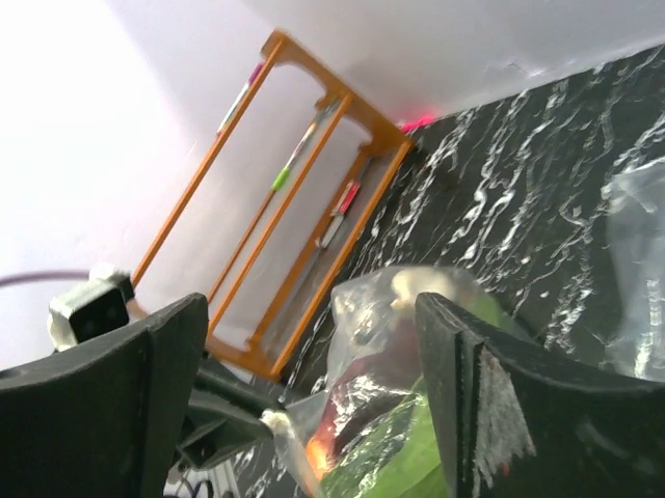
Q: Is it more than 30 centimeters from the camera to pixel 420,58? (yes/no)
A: Yes.
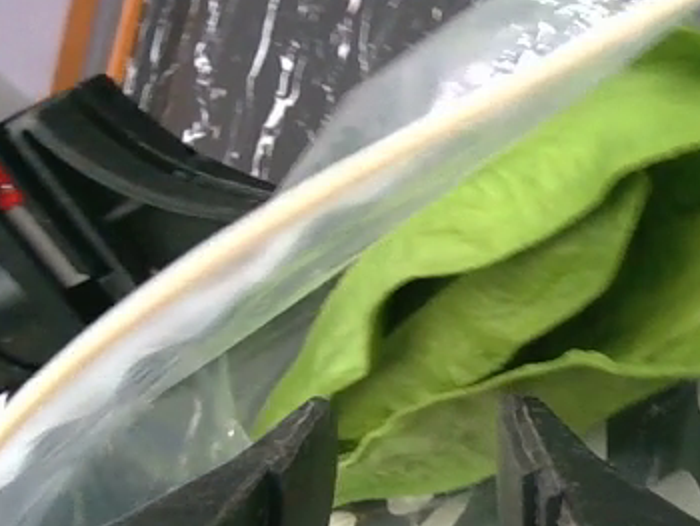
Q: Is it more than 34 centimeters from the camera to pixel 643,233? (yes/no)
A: No.
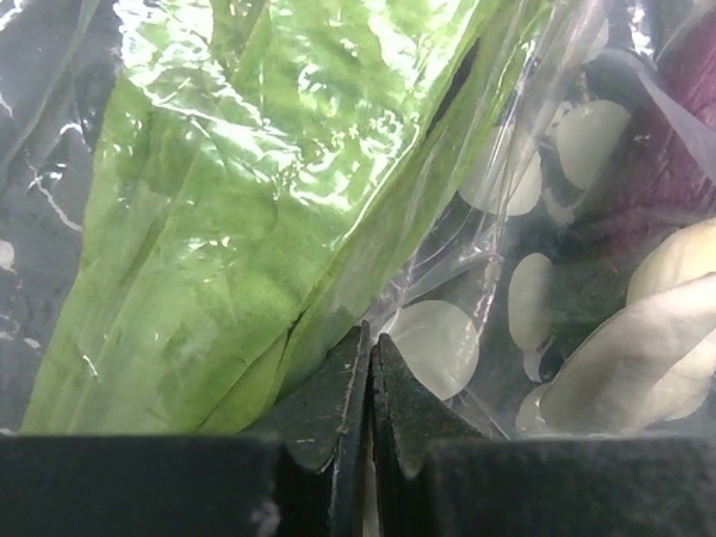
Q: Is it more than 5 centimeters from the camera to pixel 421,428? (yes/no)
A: Yes.
